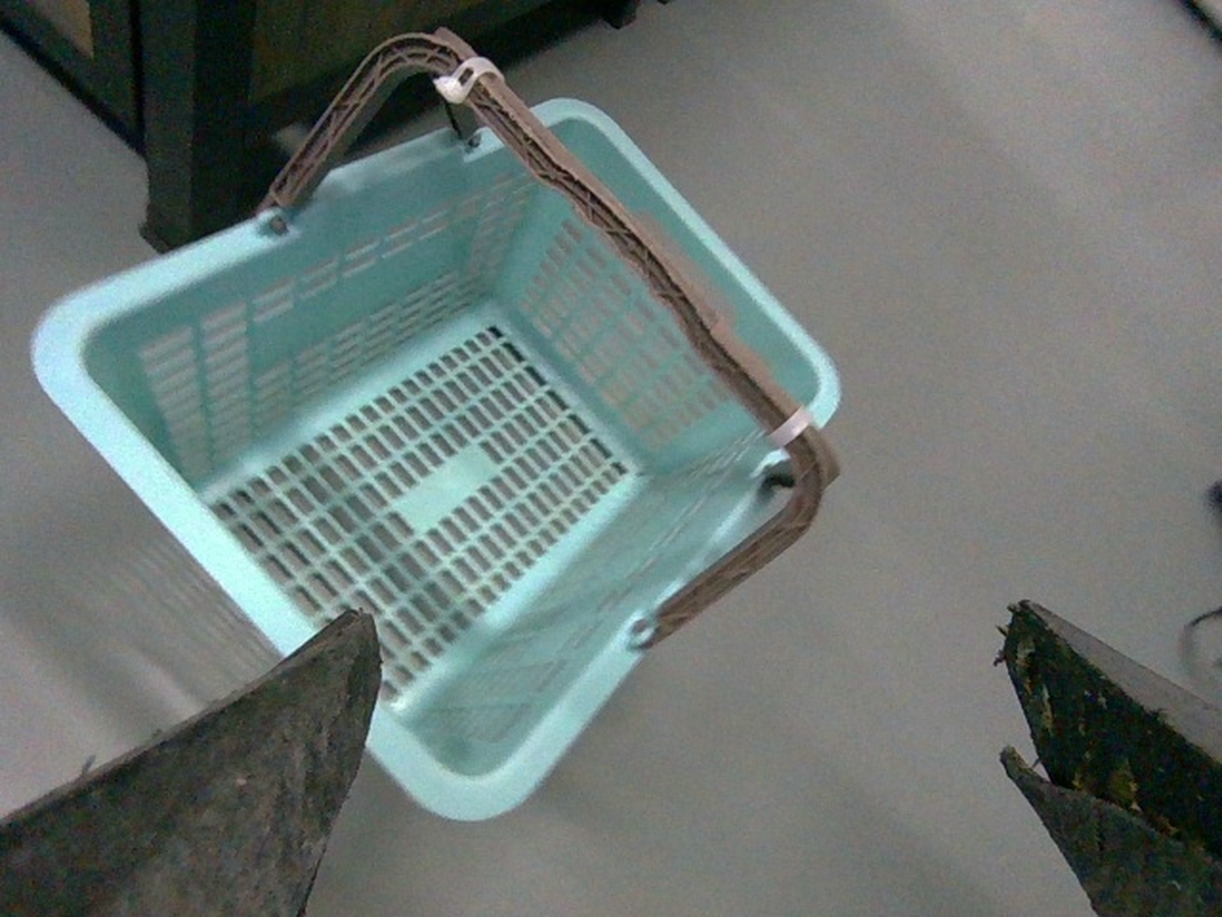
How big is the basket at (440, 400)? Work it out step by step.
Physical size ≈ 27.9 cm
Opposite edges: (270, 193), (669, 631)
Size in pixels = sqrt((669 - 270)^2 + (631 - 193)^2) = 592 px
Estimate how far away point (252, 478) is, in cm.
51.0
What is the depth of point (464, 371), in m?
0.614
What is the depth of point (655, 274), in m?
0.307
